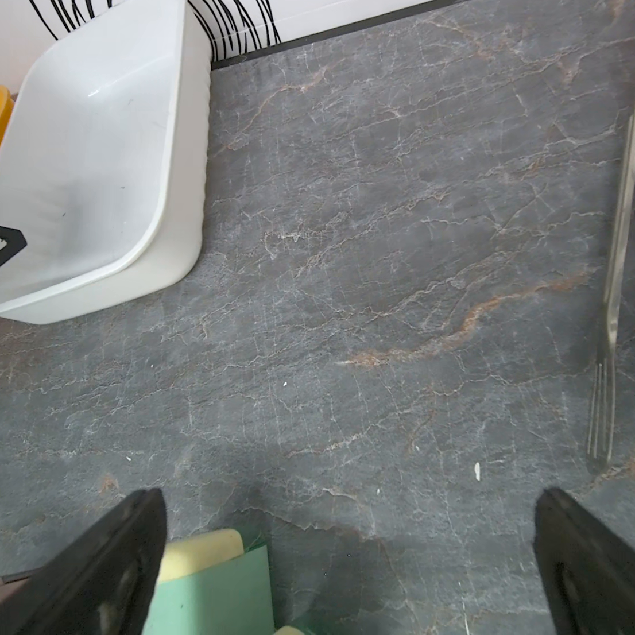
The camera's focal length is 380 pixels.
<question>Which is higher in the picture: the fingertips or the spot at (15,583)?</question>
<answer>the fingertips</answer>
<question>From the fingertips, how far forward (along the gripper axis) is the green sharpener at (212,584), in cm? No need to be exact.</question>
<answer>5</answer>
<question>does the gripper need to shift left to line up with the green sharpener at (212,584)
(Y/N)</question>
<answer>Y</answer>
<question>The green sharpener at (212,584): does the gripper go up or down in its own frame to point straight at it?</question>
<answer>down</answer>
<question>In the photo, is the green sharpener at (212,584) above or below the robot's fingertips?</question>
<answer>below</answer>
